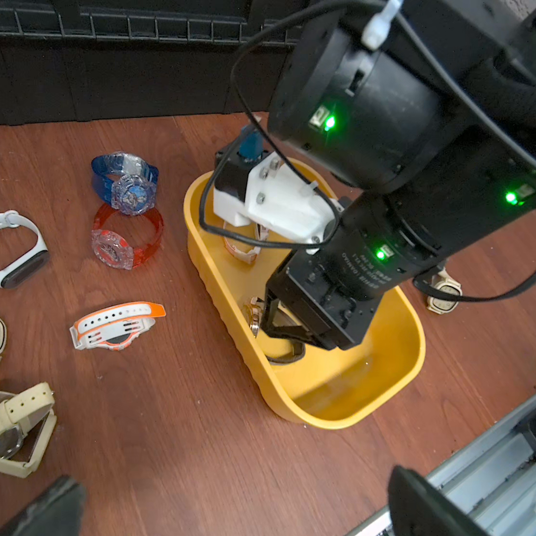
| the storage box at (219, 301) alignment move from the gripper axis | 19 mm left and 50 mm down |
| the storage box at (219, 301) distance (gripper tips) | 203 mm |
